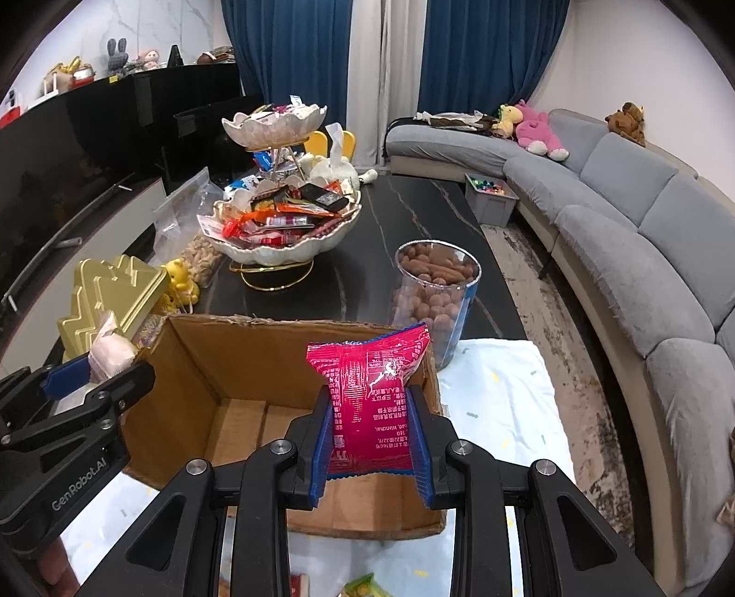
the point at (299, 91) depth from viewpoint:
189 cm
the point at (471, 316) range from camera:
45 cm
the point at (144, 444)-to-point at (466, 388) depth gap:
18 cm
